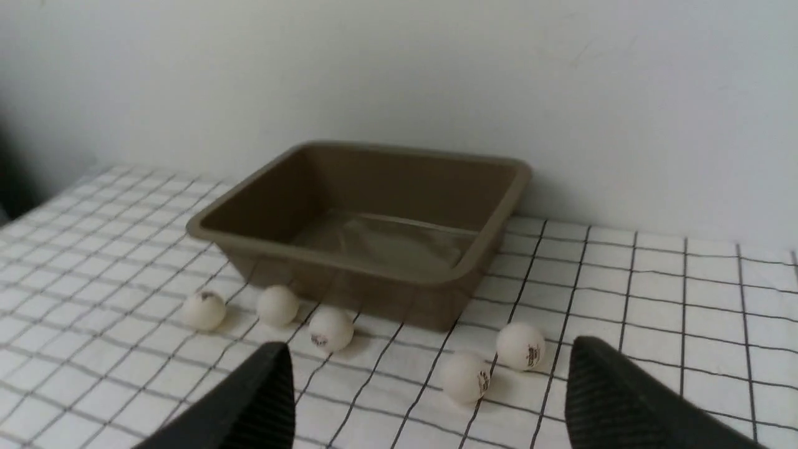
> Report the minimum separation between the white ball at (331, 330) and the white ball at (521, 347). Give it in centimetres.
around 13.3 centimeters
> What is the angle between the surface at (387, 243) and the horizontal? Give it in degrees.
around 1 degree
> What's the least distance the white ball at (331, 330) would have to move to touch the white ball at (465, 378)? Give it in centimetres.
around 9.7 centimeters
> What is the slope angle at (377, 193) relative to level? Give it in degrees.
around 85 degrees
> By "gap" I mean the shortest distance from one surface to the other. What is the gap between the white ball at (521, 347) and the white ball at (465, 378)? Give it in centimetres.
around 2.0 centimeters
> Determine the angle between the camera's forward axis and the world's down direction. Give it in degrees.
around 59 degrees
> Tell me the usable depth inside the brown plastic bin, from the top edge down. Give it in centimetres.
around 9.7 centimeters
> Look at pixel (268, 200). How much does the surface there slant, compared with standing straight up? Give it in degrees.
around 13 degrees
